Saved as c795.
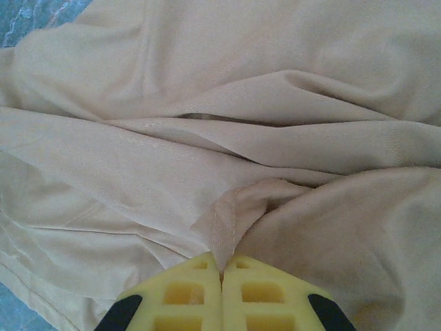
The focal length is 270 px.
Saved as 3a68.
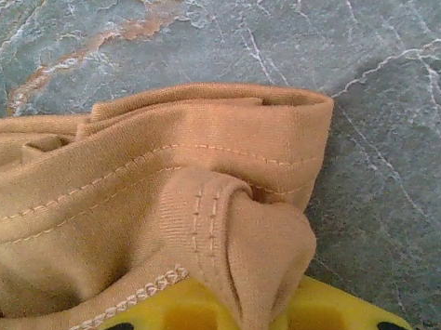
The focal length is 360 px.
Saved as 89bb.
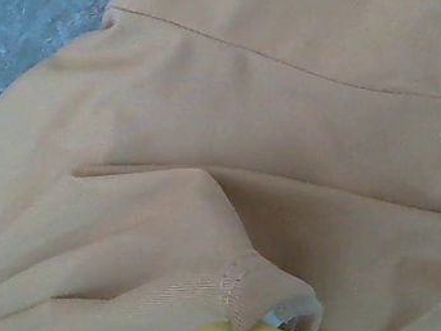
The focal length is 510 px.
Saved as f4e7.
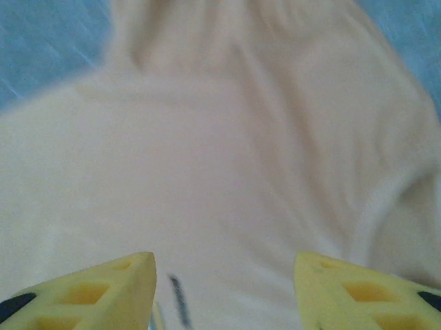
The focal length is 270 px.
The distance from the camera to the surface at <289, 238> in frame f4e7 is eighteen centimetres.
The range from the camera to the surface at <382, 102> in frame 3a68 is eight centimetres.
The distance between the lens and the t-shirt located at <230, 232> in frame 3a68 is seven centimetres.
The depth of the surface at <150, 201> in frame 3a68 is nine centimetres.
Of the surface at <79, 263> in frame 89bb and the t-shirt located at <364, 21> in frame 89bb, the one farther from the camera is the surface at <79, 263> in frame 89bb.
